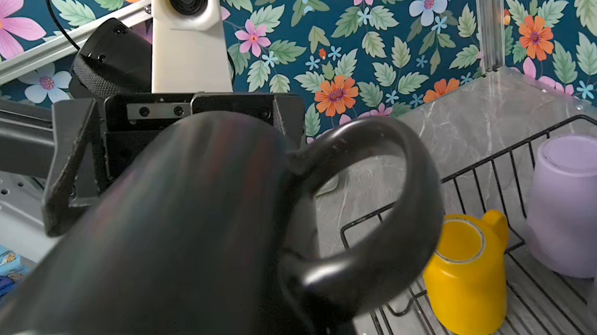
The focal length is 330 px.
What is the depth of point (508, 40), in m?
0.738
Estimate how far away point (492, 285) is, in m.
0.312
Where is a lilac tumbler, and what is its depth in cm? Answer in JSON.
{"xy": [572, 204], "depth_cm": 32.0}
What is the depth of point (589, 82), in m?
0.581
